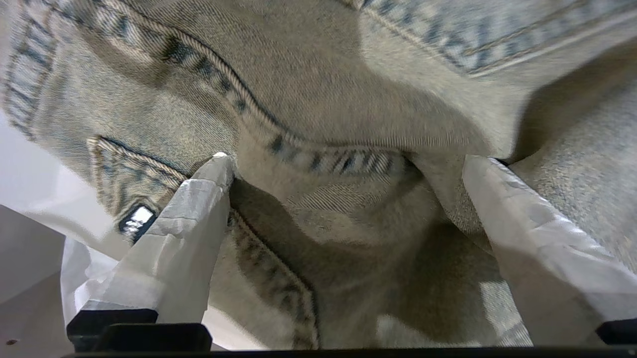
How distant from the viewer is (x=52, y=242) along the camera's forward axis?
0.412m

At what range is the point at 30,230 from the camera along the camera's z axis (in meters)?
0.372

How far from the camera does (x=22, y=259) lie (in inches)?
14.96

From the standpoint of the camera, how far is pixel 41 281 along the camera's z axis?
0.421 metres

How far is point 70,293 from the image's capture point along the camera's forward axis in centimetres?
37.1

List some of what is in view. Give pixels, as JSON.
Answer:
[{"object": "jacket", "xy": [318, 99]}]

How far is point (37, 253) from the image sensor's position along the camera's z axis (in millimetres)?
397
